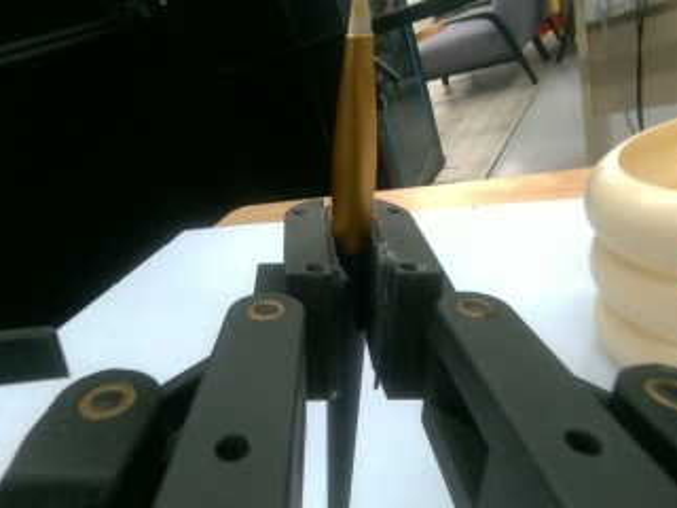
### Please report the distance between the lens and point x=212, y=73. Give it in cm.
136.6 centimeters

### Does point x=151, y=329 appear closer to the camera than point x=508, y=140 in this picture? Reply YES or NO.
YES

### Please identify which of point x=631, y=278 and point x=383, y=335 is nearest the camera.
point x=383, y=335

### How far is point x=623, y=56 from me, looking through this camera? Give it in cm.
128.2 centimeters

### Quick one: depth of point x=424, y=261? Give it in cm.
8.3 centimeters

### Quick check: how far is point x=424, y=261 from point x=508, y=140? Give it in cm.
249.0 centimeters

